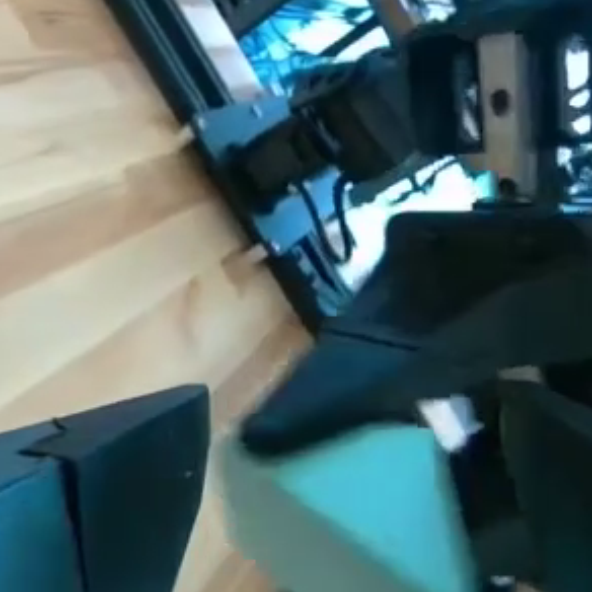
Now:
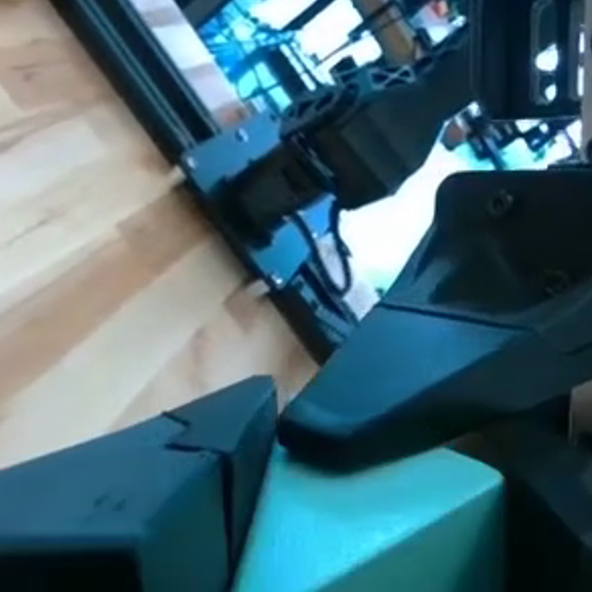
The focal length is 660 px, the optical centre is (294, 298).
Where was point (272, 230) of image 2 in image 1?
[276, 199]
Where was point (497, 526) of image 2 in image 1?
on the gripper
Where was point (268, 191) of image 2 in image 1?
[275, 160]
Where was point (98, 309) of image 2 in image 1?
[92, 239]
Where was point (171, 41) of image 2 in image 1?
[198, 20]
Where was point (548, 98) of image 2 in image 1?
moved
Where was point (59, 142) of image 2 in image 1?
[74, 86]
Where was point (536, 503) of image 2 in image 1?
on the gripper
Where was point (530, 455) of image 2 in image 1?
on the gripper
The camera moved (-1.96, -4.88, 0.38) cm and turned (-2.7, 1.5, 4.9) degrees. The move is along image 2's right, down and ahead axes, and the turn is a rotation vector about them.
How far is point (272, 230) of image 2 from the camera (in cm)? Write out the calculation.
In image 1: (276, 199)
Lens distortion: small
Without the rotation = (276, 199) rotated by (2.7, -1.5, -4.9) degrees = (249, 170)
Disparity in y = 170 - 230 = -60 px
Pixels from centre = 170 - 298 = -128 px
Depth = (focal length * move down - pixels from centre * move ahead) / disparity = (660 * (-4.88) - (-128) * 0.38) / (-60) = (-3220.8 - (-48.64)) / (-60) = -3172.16 / (-60) = 52.9 cm
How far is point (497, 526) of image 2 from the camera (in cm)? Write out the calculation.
In image 1: it moves with the camera, so can't triangulate
Estimated depth ~ 7.7 cm
